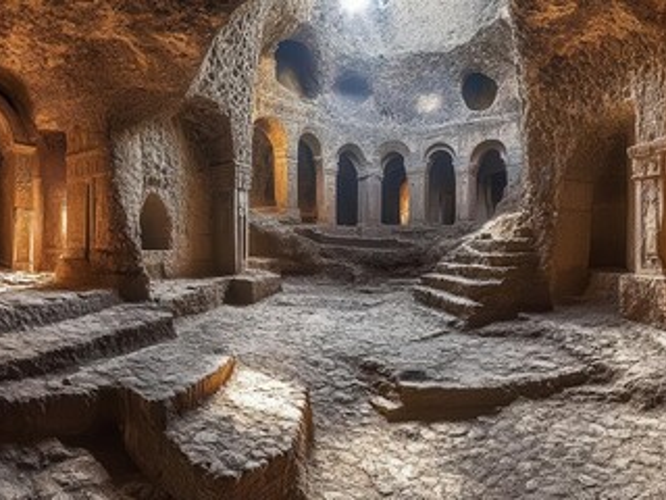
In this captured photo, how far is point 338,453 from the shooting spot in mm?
5270

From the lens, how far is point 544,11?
7.89 meters

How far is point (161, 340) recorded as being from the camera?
6.55m

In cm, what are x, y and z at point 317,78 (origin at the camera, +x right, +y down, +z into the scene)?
(-58, -581, 2117)

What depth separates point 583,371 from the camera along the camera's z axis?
21.4ft

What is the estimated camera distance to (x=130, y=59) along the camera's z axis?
7.16 m

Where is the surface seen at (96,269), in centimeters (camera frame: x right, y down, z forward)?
(-308, 26, 786)

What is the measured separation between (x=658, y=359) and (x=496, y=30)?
15.2 m

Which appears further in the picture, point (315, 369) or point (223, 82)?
point (223, 82)

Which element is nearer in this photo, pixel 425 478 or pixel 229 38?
pixel 425 478

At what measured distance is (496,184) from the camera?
79.4ft

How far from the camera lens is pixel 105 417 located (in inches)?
183

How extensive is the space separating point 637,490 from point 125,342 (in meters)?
4.43

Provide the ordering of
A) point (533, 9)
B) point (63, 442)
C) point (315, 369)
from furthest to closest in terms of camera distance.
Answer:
1. point (533, 9)
2. point (315, 369)
3. point (63, 442)

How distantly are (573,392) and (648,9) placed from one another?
4.23 metres

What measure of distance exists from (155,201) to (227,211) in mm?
1364

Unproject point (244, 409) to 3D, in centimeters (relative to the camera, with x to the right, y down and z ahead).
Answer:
(-72, 128, 495)

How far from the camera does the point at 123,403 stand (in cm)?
463

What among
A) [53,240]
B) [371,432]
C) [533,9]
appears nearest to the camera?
[371,432]

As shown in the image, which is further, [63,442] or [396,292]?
[396,292]

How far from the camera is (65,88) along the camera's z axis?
7.68 m

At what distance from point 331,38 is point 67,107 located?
573 inches

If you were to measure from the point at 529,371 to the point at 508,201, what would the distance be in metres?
10.1
